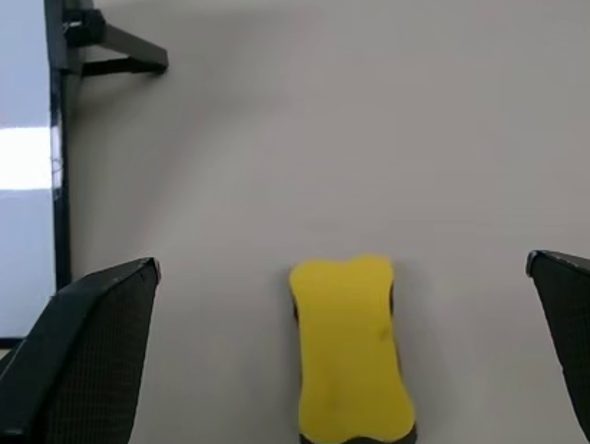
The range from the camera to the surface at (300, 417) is 19.5 cm.
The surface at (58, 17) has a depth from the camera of 21.4 cm.
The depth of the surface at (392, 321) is 22.6 cm.
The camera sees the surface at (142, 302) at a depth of 9.4 cm.
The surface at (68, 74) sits 22.8 cm from the camera.
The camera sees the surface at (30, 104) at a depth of 22.4 cm.
